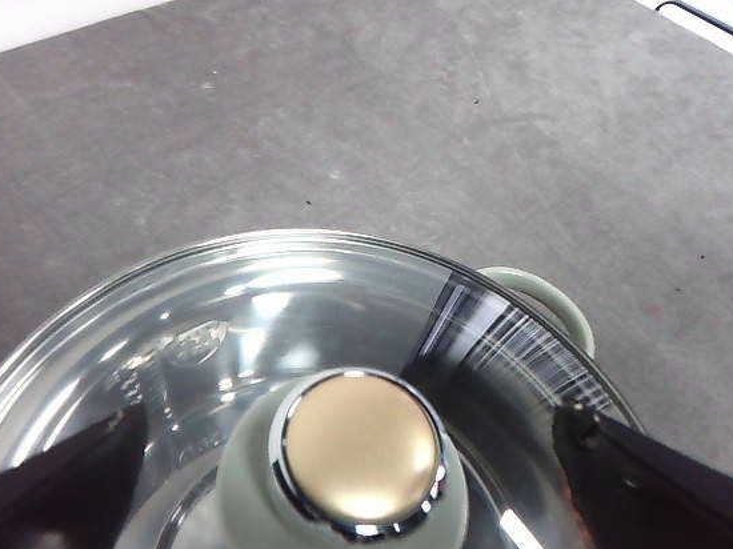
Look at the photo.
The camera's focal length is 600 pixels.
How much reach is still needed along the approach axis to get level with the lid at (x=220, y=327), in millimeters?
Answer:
112 mm
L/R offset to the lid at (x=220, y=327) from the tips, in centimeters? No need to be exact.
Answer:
5 cm left
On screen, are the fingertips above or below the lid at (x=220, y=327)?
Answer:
below
